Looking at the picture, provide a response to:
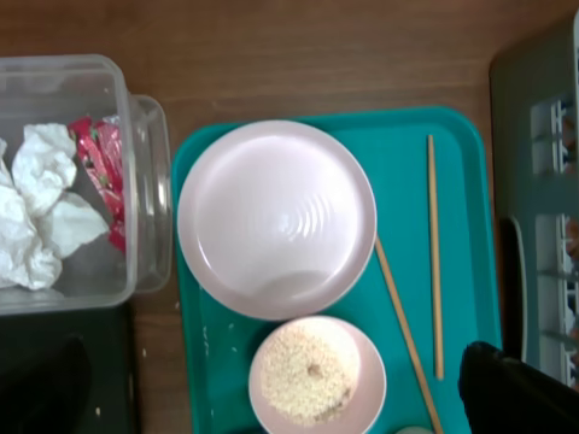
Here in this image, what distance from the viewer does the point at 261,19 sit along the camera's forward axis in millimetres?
392

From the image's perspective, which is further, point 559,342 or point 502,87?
point 502,87

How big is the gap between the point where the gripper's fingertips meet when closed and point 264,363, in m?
0.29

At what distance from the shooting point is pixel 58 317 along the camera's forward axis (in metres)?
0.37

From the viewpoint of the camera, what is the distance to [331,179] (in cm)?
38.3

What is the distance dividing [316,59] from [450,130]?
0.15 m

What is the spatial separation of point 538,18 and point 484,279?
274 mm

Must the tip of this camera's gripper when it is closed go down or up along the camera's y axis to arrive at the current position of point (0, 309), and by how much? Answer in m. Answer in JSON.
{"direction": "down", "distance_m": 0.033}

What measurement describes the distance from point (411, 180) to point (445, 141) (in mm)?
52

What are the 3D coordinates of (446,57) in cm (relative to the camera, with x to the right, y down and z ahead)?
(16.0, -16.3, 40.3)

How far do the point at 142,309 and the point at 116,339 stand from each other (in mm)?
37

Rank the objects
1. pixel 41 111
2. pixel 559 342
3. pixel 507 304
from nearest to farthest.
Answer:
1. pixel 559 342
2. pixel 41 111
3. pixel 507 304

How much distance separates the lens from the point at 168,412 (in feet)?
1.25

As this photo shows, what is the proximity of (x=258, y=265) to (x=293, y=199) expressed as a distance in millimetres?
73

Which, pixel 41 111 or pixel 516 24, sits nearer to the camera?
pixel 41 111

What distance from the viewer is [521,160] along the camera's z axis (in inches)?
14.28

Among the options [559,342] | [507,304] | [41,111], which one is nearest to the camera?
[559,342]

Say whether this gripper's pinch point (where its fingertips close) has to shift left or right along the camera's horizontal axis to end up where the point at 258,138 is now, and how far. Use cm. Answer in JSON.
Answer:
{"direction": "left", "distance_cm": 2.6}

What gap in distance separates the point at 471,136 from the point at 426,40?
0.359ft

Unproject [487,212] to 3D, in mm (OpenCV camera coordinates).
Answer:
(192, -4, 385)

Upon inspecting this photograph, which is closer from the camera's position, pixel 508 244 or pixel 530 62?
pixel 530 62

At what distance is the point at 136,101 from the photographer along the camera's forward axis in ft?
1.22

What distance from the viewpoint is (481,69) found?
0.40 meters

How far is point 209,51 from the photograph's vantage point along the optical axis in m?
0.39

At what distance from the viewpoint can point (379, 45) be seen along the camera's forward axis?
399 millimetres

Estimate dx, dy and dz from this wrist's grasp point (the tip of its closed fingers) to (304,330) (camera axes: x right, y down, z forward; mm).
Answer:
(18, 73, 275)

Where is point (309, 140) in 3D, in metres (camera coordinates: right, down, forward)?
(0.019, -0.073, 0.375)
